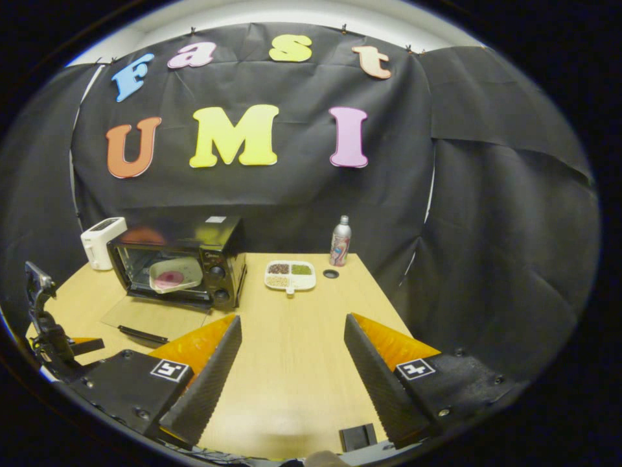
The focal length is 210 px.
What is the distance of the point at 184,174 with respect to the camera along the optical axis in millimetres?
677

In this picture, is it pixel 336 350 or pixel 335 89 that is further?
pixel 335 89

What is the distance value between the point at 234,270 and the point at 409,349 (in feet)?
1.472

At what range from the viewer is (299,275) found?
2.061 feet

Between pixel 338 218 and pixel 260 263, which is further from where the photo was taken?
pixel 338 218

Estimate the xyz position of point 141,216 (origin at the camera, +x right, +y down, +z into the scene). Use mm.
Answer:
(-731, -93, 675)

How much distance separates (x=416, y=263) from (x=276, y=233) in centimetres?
66.7

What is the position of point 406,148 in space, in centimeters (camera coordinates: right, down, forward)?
(41.8, -41.0, 74.8)

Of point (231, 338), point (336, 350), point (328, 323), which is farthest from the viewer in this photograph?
point (328, 323)

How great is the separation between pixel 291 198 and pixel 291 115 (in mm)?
379

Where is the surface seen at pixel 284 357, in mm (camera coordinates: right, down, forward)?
(-46, 283, 347)

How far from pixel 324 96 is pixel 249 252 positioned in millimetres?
798

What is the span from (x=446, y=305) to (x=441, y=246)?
0.281m

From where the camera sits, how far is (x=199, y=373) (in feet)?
0.201

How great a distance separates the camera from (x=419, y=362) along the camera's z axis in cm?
6.7

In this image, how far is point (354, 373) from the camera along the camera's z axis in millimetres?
307

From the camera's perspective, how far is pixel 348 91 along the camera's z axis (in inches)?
25.52

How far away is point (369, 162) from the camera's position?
762mm

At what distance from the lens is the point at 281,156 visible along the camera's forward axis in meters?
0.720

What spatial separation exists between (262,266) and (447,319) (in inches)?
31.01

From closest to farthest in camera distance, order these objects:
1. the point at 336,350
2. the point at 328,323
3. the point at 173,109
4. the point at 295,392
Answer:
the point at 295,392 → the point at 336,350 → the point at 328,323 → the point at 173,109

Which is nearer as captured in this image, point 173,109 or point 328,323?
point 328,323

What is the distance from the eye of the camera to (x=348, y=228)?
0.674 metres
